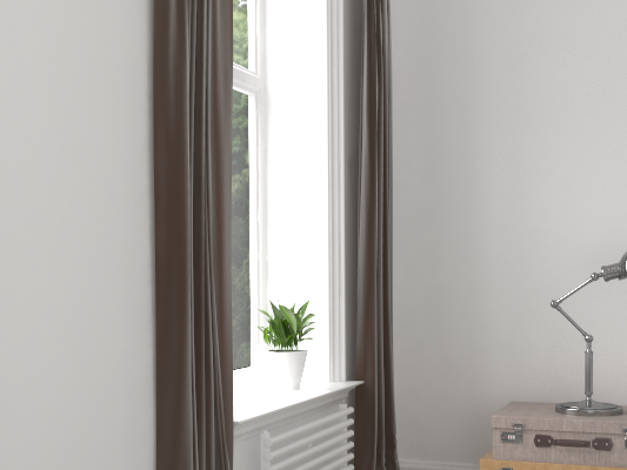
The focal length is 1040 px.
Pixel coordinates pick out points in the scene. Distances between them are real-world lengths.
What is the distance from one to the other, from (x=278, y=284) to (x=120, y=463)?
1.87m

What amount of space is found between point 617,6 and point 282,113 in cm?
162

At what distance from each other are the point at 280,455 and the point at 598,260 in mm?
2066

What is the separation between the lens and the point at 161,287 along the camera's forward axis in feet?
9.55

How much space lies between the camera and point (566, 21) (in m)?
4.96

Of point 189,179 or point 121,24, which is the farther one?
point 189,179

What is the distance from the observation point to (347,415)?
4542mm

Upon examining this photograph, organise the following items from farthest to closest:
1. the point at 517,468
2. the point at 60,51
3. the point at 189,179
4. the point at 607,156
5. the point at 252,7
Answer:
the point at 607,156 > the point at 252,7 > the point at 517,468 > the point at 189,179 > the point at 60,51

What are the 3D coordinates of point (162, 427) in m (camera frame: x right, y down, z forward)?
(-0.42, 0.54, 2.90)

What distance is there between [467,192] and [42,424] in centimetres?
309

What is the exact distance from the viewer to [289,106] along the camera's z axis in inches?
178

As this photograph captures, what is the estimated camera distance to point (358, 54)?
15.6 feet

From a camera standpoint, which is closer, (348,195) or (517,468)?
(517,468)

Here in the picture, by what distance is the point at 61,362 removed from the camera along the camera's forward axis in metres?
2.48

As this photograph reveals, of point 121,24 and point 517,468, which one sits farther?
point 517,468

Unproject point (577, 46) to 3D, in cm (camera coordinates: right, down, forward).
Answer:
(120, -86, 494)

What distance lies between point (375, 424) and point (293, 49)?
1.65m

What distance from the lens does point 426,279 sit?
5.15 metres

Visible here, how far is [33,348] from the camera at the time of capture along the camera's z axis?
238cm

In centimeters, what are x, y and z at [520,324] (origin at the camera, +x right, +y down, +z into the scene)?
(98, 43, 499)

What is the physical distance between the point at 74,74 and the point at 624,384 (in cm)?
319

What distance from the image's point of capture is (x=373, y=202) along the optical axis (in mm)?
4565

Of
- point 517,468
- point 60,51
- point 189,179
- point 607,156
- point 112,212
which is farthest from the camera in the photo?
point 607,156
